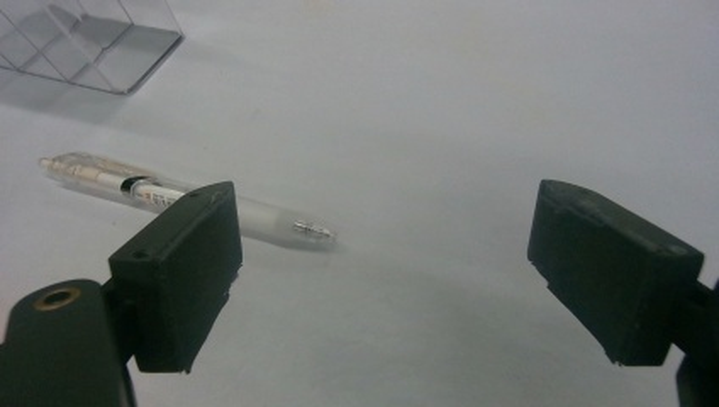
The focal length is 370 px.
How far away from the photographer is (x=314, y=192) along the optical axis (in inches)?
6.32

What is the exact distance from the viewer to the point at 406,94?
0.617 feet

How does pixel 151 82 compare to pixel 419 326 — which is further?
pixel 151 82

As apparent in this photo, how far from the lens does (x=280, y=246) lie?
148mm

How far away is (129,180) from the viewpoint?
0.526 ft

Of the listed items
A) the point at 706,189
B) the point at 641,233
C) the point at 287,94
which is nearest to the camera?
the point at 641,233

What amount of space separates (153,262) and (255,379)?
0.077 meters

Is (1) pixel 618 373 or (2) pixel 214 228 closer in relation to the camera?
(2) pixel 214 228

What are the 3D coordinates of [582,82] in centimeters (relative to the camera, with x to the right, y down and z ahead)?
(11.3, -6.1, 18.4)

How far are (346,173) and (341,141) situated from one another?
0.019 m

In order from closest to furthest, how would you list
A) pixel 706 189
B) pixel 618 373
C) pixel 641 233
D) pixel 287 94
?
pixel 641 233
pixel 618 373
pixel 706 189
pixel 287 94

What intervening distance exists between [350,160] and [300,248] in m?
0.047

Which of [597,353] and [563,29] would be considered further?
[563,29]

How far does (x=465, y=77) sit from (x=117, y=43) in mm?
211

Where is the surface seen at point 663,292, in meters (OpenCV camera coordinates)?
(0.055, 0.016, 0.066)

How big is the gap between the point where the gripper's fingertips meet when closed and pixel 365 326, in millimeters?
39

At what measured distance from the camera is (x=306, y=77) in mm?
200

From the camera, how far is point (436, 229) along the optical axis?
14.7cm

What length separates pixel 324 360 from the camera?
4.90 inches

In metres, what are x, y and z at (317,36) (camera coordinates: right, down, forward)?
(-0.024, -0.100, 0.219)

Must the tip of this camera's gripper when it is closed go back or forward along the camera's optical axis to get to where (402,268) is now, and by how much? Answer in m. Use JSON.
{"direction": "forward", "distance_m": 0.027}

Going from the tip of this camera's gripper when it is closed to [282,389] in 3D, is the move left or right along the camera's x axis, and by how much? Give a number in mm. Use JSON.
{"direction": "left", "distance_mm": 34}

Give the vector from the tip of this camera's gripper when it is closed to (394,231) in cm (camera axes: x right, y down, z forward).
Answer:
(0.6, 0.3, 3.6)

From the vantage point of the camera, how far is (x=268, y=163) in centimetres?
17.1

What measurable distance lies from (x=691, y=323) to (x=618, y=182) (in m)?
0.105

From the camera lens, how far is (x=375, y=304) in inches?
5.24

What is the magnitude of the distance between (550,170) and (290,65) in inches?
5.70
